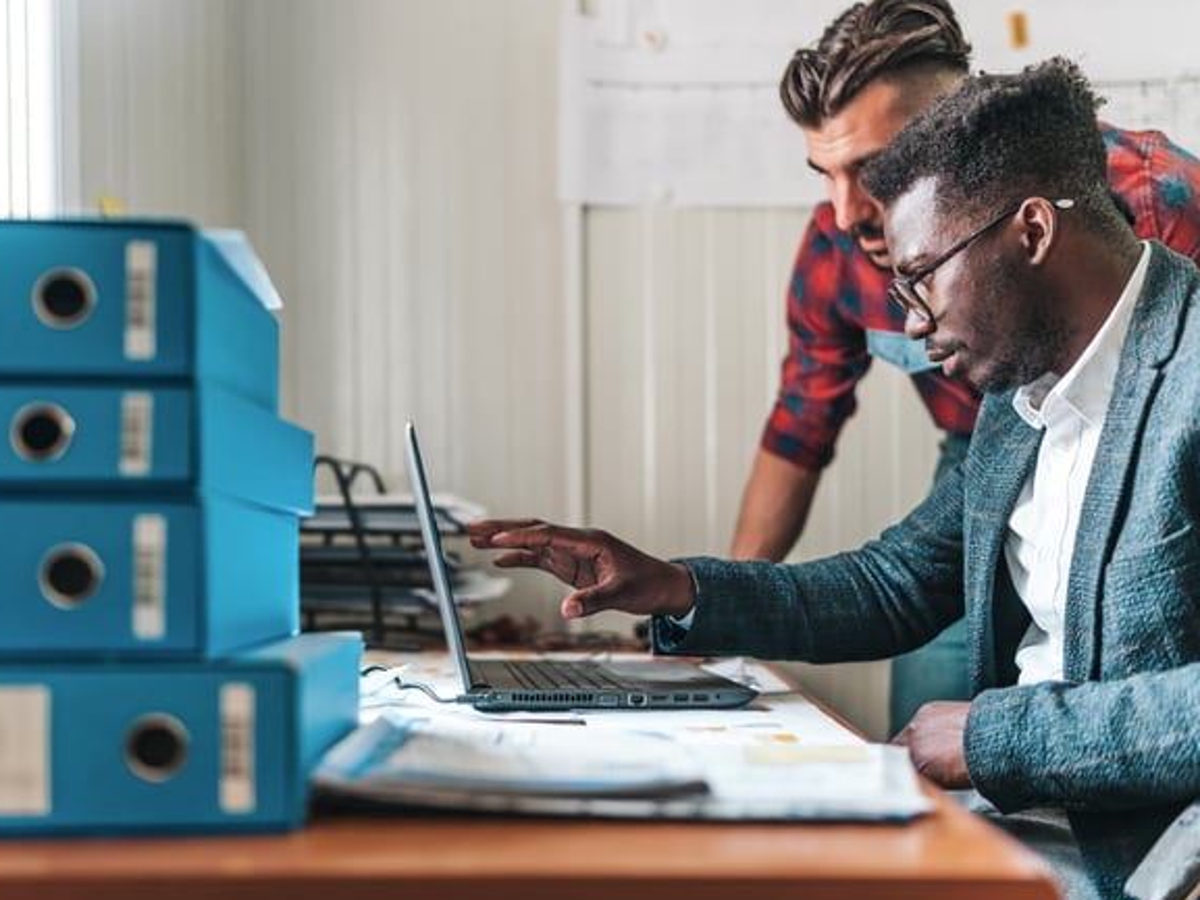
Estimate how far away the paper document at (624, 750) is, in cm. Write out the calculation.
Endpoints: (320, 758), (930, 804)
Physical size ≈ 32.1 cm
Size in pixels = √((930 - 320)² + (804 - 758)²) = 612 px
Focal length ≈ 1480 px
Distance = focal length · physical size / size in pixels = 1480 · 32.1 / 612 = 77.6 cm
